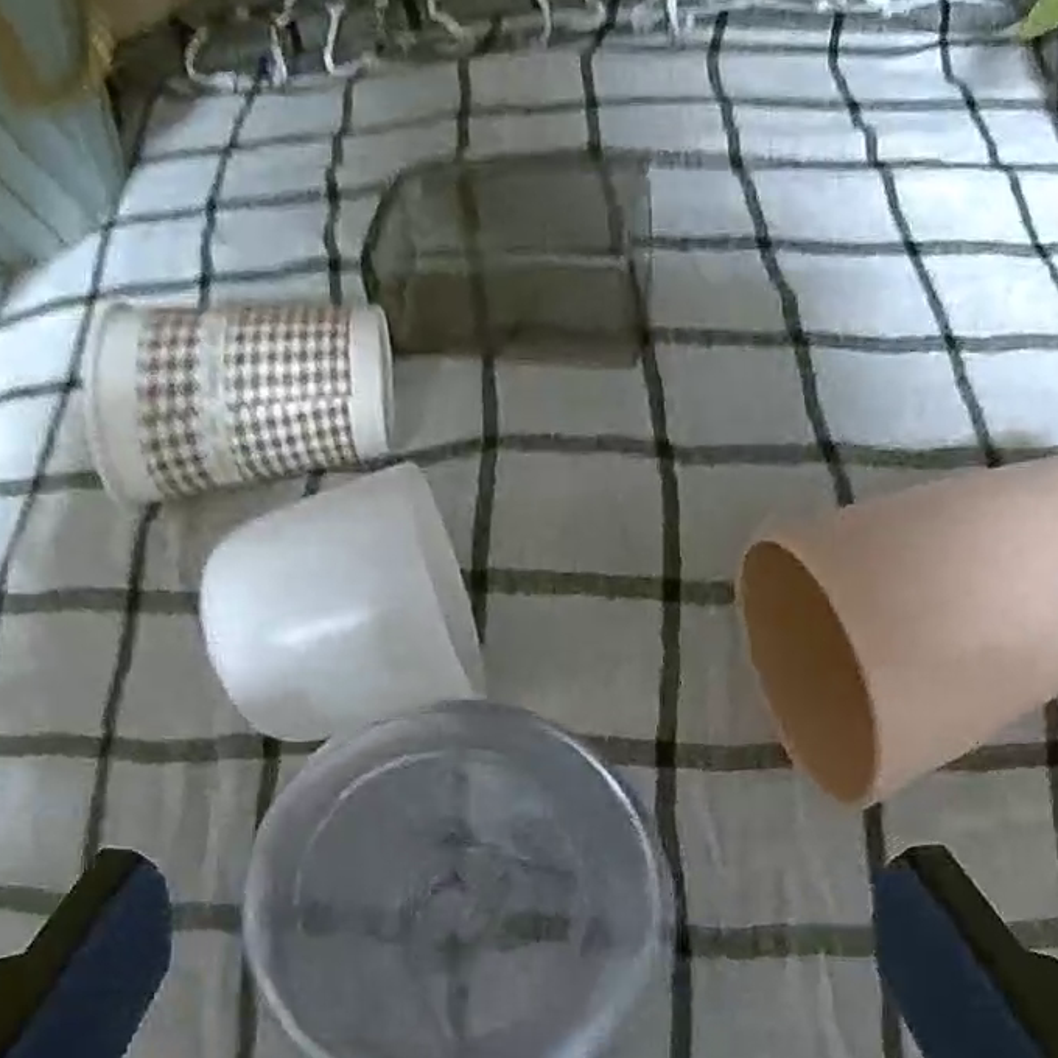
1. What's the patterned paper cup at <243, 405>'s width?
Around 6.1 centimetres
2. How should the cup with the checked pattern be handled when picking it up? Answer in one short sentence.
Grip it gently around its side so it doesn't get crushed.
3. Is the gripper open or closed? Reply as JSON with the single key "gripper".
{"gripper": "open"}
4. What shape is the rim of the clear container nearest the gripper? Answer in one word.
Round
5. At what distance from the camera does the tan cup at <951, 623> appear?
Around 20.6 centimetres
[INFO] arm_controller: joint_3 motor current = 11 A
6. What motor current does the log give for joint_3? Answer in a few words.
11 A
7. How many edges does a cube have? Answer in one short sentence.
A cube has twelve edges.
